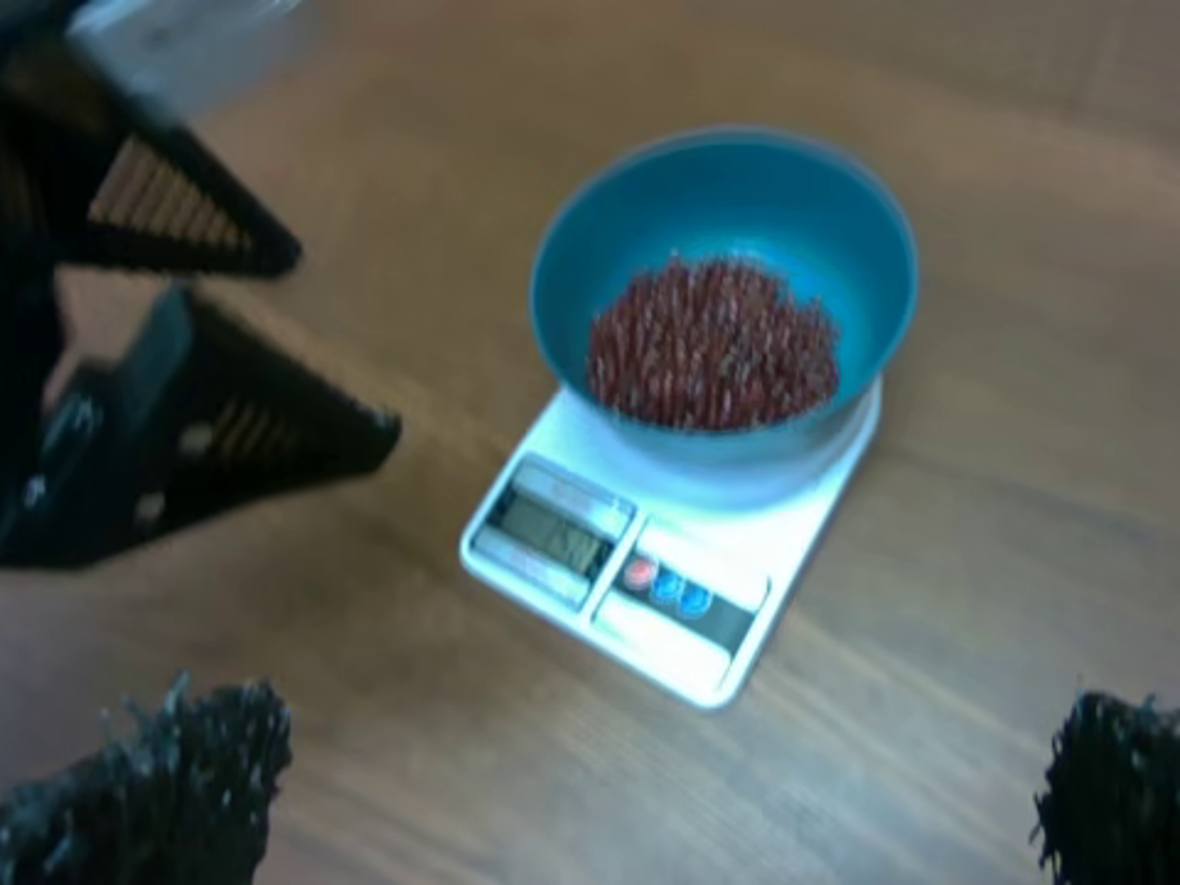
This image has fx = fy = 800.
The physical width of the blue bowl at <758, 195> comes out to 16.3 cm.
